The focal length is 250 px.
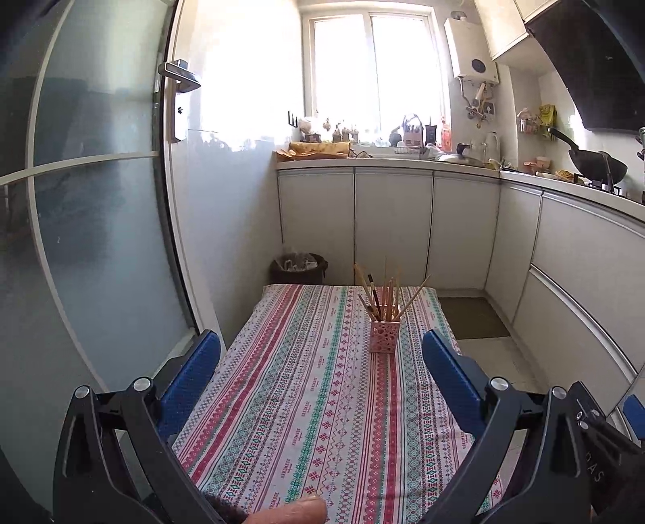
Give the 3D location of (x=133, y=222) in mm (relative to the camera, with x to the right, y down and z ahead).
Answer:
(-305, -67, 312)

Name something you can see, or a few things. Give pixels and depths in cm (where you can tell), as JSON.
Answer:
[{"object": "pink perforated holder", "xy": [384, 337], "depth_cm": 56.2}, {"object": "striped patterned cloth", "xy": [306, 395], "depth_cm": 46.9}, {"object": "dark waste bin", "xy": [298, 268]}, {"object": "glass door", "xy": [97, 225]}]

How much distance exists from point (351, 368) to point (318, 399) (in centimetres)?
11.8

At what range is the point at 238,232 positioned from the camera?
87.4 cm

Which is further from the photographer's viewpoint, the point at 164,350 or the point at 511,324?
the point at 511,324

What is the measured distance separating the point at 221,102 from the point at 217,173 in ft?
0.836

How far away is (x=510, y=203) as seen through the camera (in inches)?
37.42

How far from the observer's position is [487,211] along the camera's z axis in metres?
1.094

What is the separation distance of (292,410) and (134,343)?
0.320 meters

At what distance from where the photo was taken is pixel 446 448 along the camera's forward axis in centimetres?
30.9

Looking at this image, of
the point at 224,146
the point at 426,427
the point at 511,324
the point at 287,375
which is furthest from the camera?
the point at 511,324

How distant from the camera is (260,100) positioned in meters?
0.927

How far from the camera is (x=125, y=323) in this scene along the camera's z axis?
29.3 cm

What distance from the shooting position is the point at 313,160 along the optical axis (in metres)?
1.149

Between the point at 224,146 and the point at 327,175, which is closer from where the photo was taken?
the point at 224,146

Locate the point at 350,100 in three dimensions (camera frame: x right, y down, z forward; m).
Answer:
(0.213, -1.244, 1.585)

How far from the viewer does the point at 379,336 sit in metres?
0.562

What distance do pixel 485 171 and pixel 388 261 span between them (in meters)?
0.732
